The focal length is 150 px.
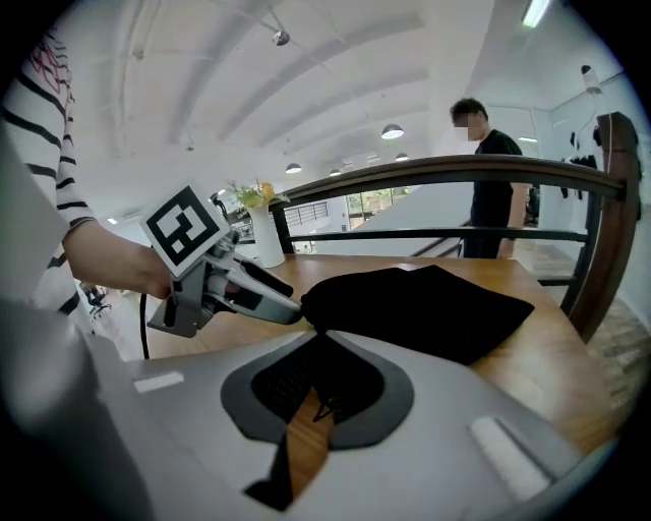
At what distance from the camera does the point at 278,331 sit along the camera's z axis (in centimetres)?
28.2

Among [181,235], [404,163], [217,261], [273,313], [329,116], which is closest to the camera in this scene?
[181,235]

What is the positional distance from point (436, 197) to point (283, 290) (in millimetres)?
2047

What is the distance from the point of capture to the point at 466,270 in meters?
0.309

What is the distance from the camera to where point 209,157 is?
321.2 cm

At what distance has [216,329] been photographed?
1.010 feet

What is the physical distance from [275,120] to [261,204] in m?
4.750

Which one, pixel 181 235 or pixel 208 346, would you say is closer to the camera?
pixel 181 235

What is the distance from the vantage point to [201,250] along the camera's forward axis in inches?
4.45

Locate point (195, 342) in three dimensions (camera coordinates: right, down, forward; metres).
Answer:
(-0.290, 0.195, 0.266)

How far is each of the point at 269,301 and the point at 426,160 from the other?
568mm

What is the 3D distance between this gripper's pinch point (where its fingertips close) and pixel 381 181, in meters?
0.541

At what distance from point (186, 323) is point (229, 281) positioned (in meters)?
0.074

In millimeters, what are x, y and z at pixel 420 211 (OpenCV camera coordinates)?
(1175, -553, 1638)

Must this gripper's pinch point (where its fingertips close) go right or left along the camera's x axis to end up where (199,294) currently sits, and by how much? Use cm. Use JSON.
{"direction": "left", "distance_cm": 10.7}

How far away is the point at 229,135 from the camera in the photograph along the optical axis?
323.4 cm

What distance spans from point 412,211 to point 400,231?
1486 millimetres

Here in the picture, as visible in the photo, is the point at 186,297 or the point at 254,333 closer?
the point at 186,297

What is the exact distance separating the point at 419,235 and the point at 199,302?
607 mm

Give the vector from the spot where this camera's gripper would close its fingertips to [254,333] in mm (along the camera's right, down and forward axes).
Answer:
(-134, 104, 179)

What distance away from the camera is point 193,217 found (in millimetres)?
107

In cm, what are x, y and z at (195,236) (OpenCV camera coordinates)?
(-10.8, -1.7, 10.9)

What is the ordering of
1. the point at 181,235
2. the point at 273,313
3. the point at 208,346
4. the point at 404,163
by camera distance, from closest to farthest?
the point at 181,235 → the point at 273,313 → the point at 208,346 → the point at 404,163

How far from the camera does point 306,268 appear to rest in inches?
22.19

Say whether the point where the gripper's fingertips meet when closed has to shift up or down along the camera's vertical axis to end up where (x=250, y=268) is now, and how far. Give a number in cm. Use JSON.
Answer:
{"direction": "up", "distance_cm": 3.7}

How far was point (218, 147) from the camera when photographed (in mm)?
3357

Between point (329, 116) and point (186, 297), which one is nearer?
point (186, 297)
